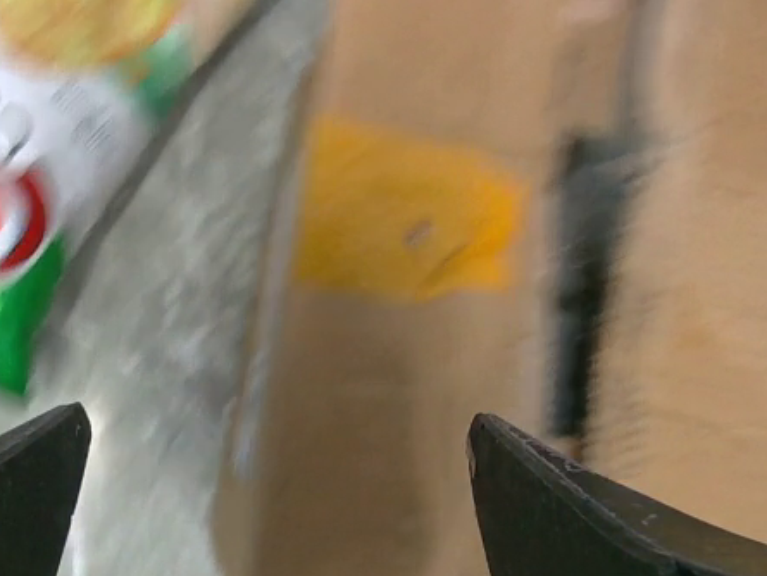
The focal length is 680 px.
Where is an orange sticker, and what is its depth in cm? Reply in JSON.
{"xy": [405, 216], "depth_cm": 18.5}
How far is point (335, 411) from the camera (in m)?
0.178
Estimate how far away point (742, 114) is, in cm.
20.6
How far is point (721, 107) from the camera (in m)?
0.205
